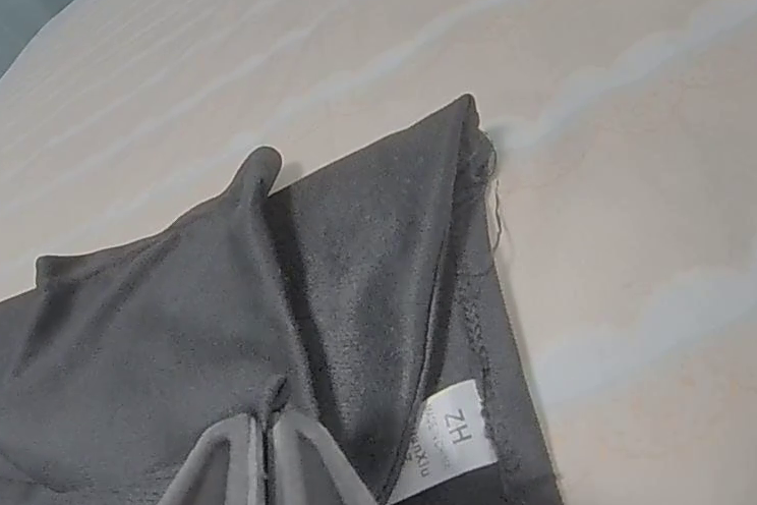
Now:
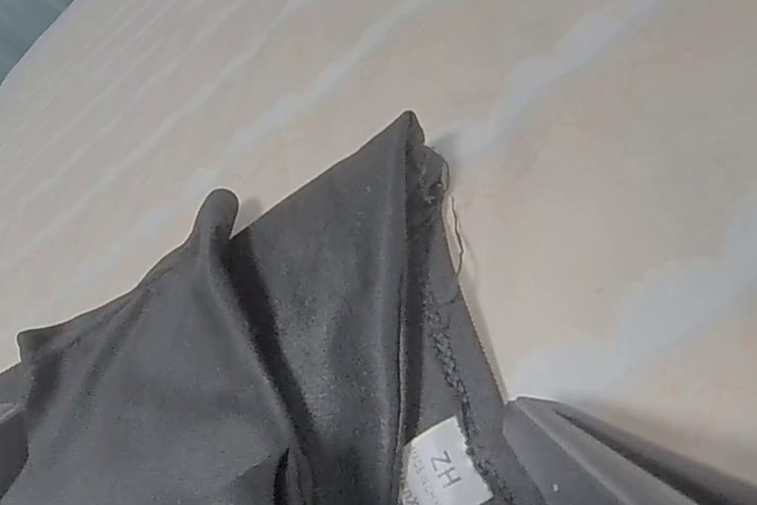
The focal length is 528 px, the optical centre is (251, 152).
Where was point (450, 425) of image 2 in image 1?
[468, 386]
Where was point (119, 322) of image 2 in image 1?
[143, 260]
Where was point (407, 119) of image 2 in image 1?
[466, 101]
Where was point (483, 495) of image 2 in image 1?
[492, 456]
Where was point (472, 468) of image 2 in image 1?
[484, 429]
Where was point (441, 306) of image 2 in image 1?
[473, 277]
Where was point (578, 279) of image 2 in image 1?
[608, 271]
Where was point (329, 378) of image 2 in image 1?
[353, 333]
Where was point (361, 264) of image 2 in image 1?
[403, 228]
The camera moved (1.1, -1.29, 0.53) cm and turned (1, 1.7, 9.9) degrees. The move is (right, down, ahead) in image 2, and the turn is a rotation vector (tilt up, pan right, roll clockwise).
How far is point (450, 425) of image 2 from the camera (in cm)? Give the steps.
Match in image 1: (468, 386)
Lens distortion: too large to triangulate
Depth by eye ~ 10.4 cm
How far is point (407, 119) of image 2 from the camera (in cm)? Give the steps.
Match in image 1: (466, 101)
Lens distortion: too large to triangulate
Depth by eye ~ 14.5 cm
